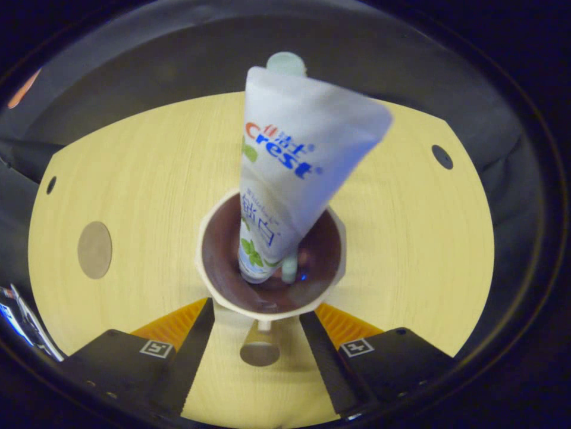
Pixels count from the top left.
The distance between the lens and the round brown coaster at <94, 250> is 157 mm.
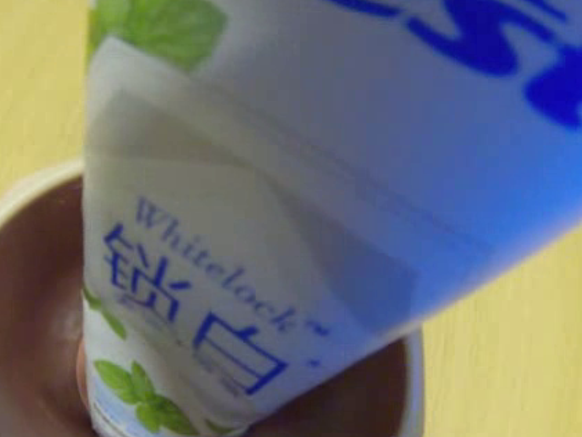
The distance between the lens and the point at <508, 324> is 290 mm.
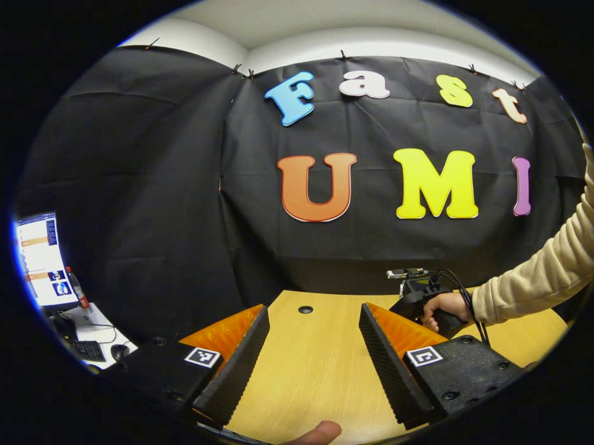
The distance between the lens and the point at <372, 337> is 99 mm.
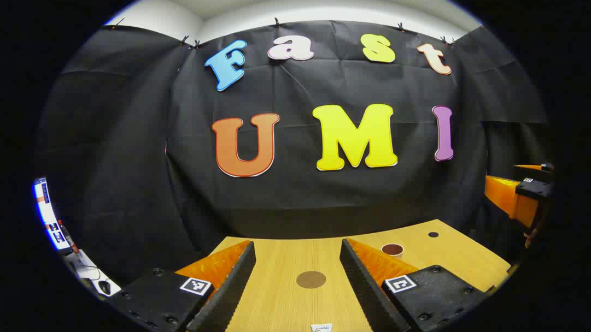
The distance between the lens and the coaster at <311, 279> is 373 mm.
